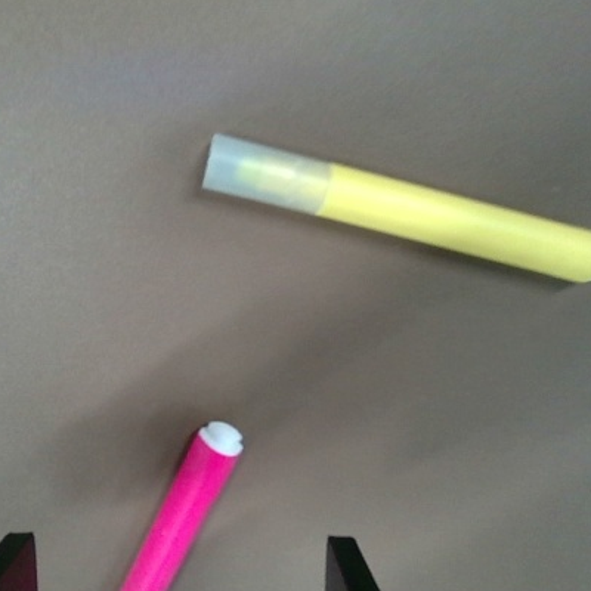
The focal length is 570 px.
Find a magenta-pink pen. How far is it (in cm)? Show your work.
Location: (169, 545)
Opposite edges: (136, 556), (176, 575)
Size in the image = √((176 − 136)² + (575 − 556)²) = 44 px
True size ≈ 1.6 cm
Distance from the camera = focal length × true size / size in the image = 570 × 1.6 / 44 = 20.7 cm
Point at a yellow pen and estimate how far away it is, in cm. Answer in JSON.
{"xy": [412, 210], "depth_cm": 17.0}
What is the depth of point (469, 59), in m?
0.169
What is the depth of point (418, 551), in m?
0.218
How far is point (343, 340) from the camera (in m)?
0.191
